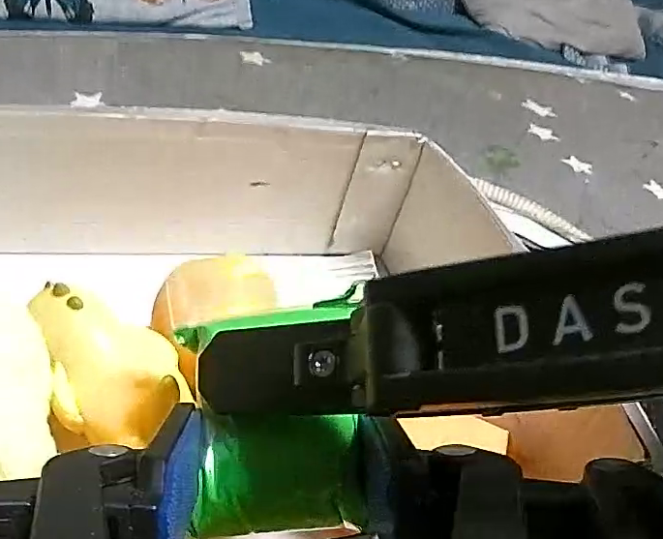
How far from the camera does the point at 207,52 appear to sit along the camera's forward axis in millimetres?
513

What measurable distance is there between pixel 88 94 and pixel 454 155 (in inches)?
9.46

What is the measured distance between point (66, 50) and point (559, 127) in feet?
1.261

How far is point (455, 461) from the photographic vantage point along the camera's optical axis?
0.106m

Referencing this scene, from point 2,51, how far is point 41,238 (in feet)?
0.803

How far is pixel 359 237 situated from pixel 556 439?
146mm

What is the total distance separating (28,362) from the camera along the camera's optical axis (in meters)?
0.188

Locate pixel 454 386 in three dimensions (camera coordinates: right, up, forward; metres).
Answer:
(0.014, -0.014, 0.082)

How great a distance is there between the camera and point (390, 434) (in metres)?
0.125

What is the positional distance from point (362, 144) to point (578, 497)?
0.745 ft

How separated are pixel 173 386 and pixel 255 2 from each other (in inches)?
60.94

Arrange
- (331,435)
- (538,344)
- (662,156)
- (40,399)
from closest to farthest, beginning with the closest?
(538,344), (331,435), (40,399), (662,156)

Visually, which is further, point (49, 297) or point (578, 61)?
point (578, 61)

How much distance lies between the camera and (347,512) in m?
0.134

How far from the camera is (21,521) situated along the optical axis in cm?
8.9

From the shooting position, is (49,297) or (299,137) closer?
(49,297)

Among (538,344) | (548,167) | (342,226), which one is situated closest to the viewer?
(538,344)

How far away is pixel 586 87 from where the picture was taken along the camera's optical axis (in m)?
0.650

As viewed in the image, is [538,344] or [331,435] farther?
[331,435]

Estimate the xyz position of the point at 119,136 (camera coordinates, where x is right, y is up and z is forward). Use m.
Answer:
(-0.082, 0.052, 0.269)

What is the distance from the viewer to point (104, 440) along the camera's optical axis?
0.669 feet

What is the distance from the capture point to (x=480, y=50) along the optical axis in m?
1.714

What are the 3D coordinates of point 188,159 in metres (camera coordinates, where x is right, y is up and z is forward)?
(-0.058, 0.045, 0.285)
